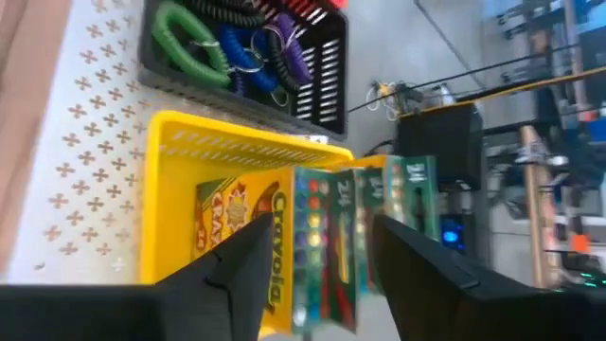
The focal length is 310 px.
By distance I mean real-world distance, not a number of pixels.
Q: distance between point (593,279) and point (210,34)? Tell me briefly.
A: About 289.6 cm.
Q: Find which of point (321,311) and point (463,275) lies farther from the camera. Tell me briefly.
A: Point (321,311), by depth.
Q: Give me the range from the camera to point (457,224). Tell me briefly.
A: Roughly 221.7 cm from the viewpoint.
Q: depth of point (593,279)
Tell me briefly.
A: Approximately 207.1 cm.
